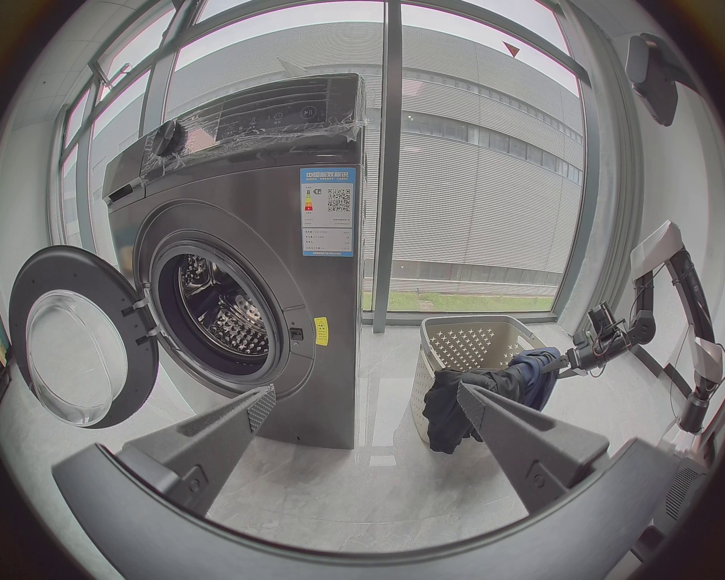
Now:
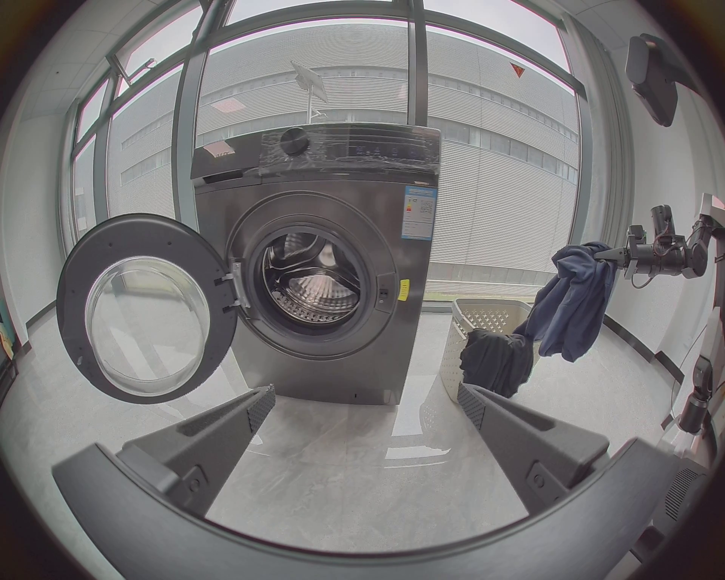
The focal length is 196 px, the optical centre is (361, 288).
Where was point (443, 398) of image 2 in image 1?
[411, 438]
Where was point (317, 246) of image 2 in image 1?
hidden
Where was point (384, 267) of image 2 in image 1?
[290, 299]
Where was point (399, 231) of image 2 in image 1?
[299, 245]
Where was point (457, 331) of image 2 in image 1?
[425, 364]
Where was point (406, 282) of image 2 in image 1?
[322, 321]
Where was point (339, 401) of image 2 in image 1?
[284, 439]
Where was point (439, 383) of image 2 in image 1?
[409, 418]
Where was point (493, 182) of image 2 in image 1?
[486, 174]
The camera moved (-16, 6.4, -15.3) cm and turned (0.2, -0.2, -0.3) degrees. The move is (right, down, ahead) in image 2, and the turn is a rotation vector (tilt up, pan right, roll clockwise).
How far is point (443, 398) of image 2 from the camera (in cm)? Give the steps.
In image 1: (411, 438)
Lens distortion: too large to triangulate
Depth by eye ≈ 68.4 cm
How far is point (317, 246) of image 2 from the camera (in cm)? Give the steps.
In image 1: hidden, so can't triangulate
Depth by eye ≈ 70.8 cm
